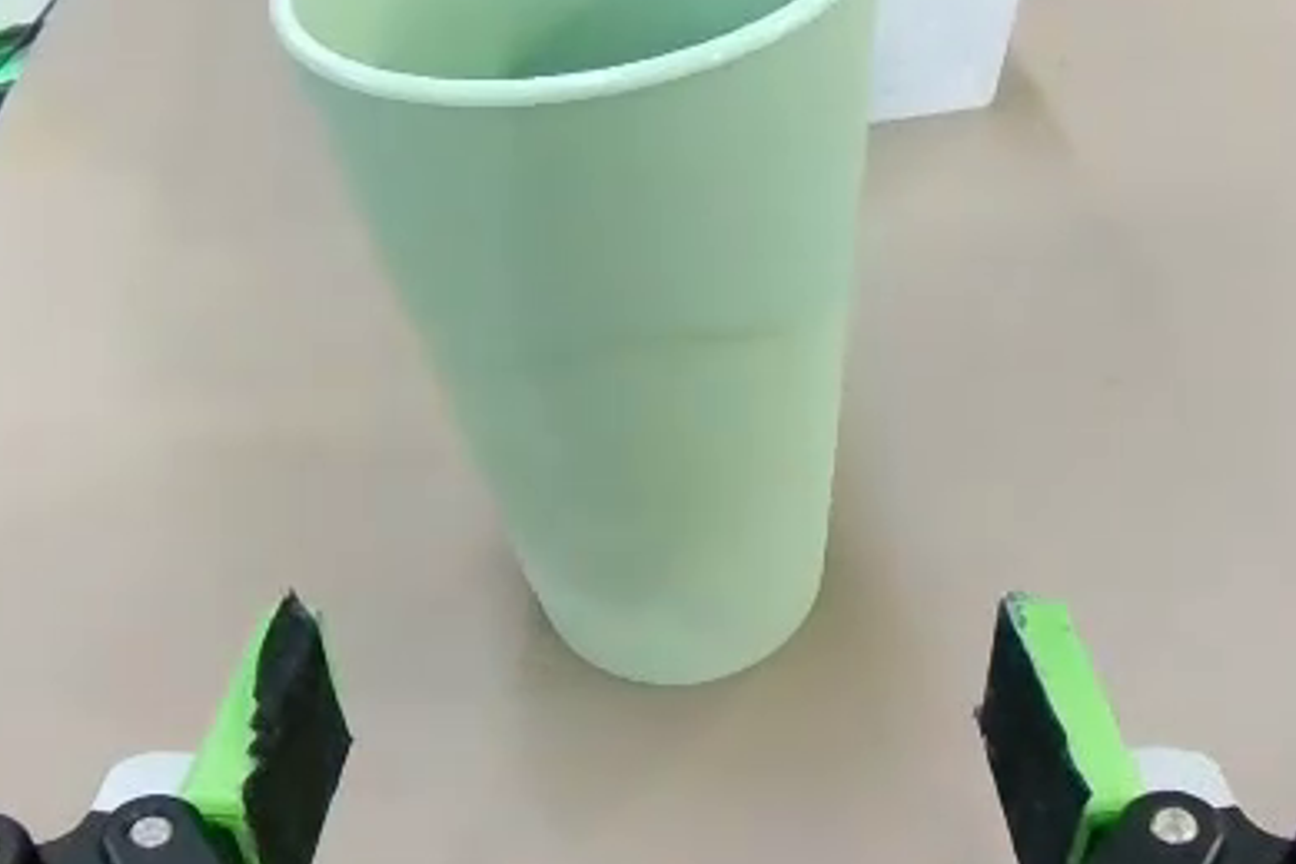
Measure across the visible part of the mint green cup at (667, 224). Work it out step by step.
Actual size ~ 6.9 cm
Opposite edges: (423, 335), (865, 135)
Apparent size = sqrt((865 - 423)**2 + (335 - 135)**2) = 485 px
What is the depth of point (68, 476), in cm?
31.1
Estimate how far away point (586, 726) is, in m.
0.244
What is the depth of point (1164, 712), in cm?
22.7
